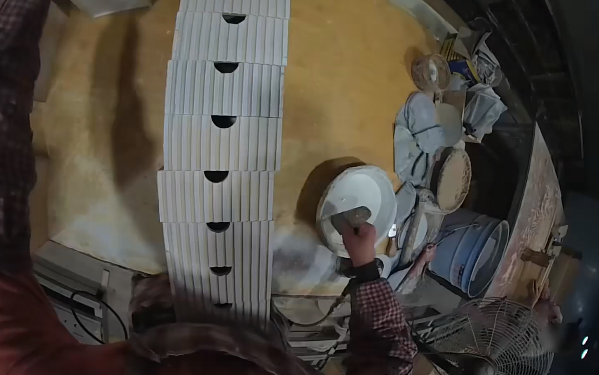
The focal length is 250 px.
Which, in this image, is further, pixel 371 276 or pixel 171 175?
pixel 371 276

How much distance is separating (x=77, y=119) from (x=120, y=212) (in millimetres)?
205

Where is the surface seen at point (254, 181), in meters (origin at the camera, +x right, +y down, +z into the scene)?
(-0.053, -0.006, 0.299)

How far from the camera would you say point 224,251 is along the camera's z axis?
0.31m

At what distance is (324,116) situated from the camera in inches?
19.90

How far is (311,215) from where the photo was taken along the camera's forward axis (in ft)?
1.80

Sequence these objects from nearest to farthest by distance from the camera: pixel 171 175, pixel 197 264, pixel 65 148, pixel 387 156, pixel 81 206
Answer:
pixel 171 175 < pixel 197 264 < pixel 65 148 < pixel 81 206 < pixel 387 156

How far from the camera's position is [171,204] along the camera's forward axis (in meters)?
0.27

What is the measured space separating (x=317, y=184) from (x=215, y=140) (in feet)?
1.00

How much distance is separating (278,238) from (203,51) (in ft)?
1.30

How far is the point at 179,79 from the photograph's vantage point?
0.24 metres

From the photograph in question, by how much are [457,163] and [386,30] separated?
1.337ft

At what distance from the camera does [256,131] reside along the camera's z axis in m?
0.28

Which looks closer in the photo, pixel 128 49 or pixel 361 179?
pixel 128 49

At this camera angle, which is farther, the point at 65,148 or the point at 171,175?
the point at 65,148

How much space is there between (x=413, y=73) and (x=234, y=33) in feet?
1.62

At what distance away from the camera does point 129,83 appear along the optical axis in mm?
364

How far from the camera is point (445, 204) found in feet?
2.11

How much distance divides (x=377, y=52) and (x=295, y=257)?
1.660 feet

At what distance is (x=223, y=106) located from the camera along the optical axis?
0.27 meters

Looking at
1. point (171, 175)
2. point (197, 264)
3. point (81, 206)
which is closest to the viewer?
point (171, 175)

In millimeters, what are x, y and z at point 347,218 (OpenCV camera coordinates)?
(93, 61, 482)

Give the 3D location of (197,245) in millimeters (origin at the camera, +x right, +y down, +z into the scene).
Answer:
(-124, 75, 291)
